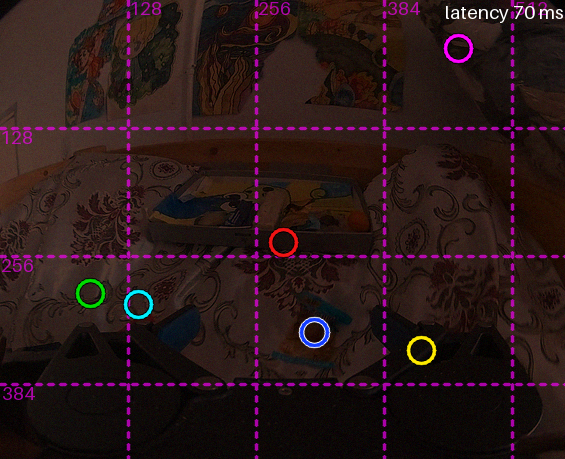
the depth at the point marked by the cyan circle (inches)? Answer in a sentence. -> It's 12.6 in away.
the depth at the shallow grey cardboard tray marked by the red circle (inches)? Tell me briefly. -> Depth: 14.8 in.
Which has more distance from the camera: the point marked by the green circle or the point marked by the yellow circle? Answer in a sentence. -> The point marked by the green circle is more distant.
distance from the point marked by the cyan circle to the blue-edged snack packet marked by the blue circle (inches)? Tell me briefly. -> Roughly 9.4 in.
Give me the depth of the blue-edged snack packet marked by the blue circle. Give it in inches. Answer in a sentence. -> It's about 11.5 in away.
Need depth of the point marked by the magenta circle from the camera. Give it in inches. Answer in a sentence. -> It's 12.2 in away.
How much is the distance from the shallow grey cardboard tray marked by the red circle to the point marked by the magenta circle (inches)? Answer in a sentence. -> It comes to 19.5 in.
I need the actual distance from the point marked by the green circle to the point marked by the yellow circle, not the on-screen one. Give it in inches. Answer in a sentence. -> My estimate is 15.9 in.
